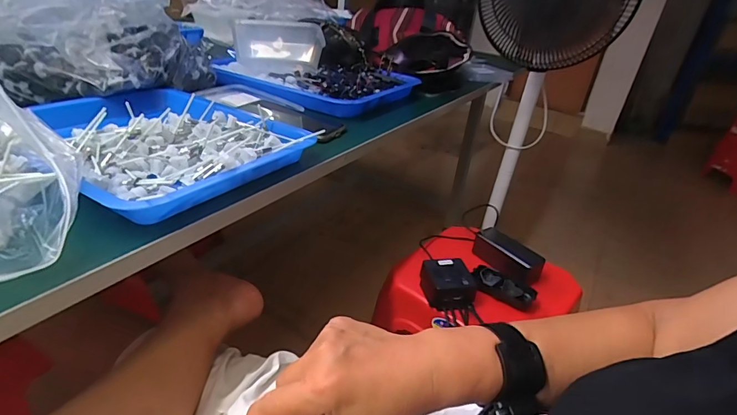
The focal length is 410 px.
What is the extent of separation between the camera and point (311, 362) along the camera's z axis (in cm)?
28.5

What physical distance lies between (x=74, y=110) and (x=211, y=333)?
35.4 cm

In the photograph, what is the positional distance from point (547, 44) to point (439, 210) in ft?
3.26

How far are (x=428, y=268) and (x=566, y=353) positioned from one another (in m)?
0.39

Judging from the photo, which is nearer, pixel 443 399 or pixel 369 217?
pixel 443 399

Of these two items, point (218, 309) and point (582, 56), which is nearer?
point (218, 309)

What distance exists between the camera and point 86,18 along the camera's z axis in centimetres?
55.6

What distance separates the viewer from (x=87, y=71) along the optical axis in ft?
1.89

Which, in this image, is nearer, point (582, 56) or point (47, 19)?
point (47, 19)

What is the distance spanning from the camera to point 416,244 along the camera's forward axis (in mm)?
1722

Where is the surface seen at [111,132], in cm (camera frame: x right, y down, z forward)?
(-28.7, -8.3, 45.9)

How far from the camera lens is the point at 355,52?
79.8cm

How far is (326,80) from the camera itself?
2.395ft

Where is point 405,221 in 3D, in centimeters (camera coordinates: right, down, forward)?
(15.6, 5.7, 174.0)

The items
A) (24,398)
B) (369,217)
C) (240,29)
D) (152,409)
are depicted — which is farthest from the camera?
(369,217)

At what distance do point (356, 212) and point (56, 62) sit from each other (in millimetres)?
1193

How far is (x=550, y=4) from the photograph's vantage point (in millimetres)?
774

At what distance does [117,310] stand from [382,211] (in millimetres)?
1211

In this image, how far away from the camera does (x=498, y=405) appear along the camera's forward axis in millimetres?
304

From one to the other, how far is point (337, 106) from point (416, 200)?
1148mm

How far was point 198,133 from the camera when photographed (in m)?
0.50

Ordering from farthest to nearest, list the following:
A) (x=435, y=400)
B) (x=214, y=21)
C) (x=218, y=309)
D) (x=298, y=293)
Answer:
1. (x=298, y=293)
2. (x=214, y=21)
3. (x=218, y=309)
4. (x=435, y=400)

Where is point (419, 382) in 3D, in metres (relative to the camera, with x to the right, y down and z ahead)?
(0.036, 0.121, 0.285)
